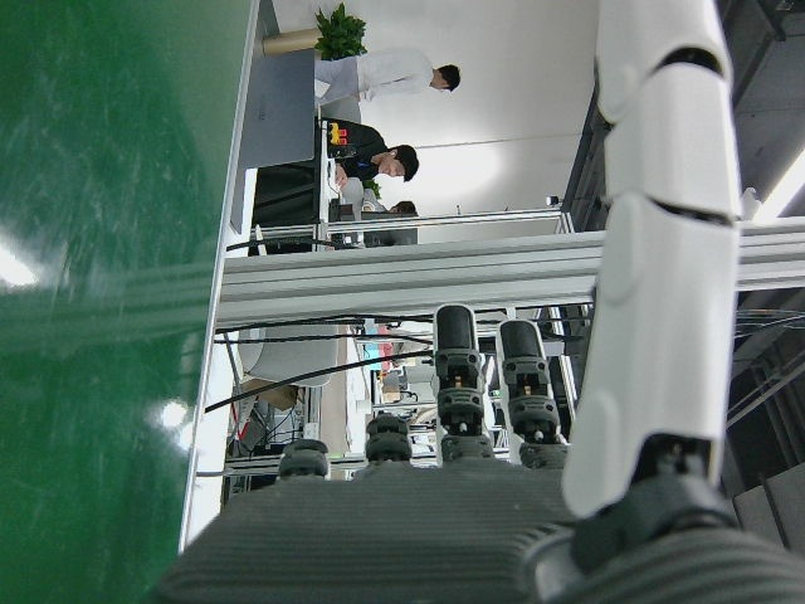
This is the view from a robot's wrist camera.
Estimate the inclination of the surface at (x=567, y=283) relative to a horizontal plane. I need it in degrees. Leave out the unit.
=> 90
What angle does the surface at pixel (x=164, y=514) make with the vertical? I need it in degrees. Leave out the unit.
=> 90
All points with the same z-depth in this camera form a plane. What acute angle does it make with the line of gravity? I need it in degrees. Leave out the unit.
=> 1
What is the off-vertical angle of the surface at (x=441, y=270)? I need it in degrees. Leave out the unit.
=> 3
